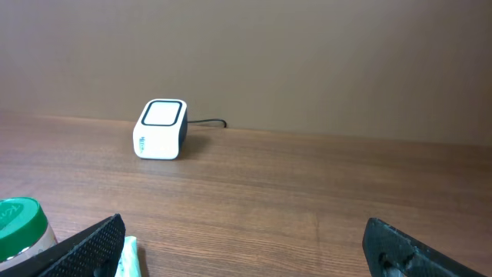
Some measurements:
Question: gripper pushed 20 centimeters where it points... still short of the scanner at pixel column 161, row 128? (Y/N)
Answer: Y

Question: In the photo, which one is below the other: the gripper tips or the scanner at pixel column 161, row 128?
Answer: In the photo, the gripper tips are below the scanner at pixel column 161, row 128.

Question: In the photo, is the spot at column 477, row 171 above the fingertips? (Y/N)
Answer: Y.

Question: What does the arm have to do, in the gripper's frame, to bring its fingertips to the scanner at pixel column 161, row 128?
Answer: You'd move 16.2 centimeters to the left, 11.3 centimeters down and 37.0 centimeters forward.

